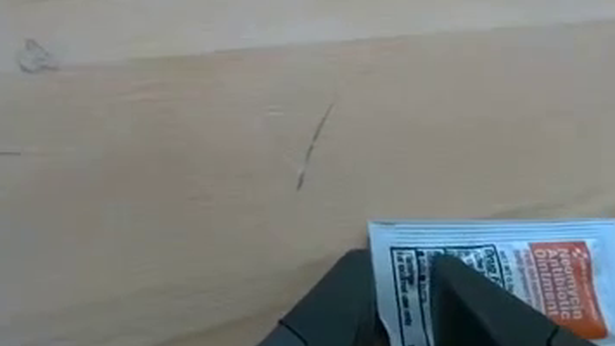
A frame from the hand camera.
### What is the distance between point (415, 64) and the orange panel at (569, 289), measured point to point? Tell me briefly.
I get 2.2in.

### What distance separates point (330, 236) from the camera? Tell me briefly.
Close to 4.0in.

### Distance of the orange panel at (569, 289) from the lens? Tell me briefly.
It's 4.1in away.

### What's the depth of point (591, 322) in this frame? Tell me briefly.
It's roughly 4.1in from the lens.

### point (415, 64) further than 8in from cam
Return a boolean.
False

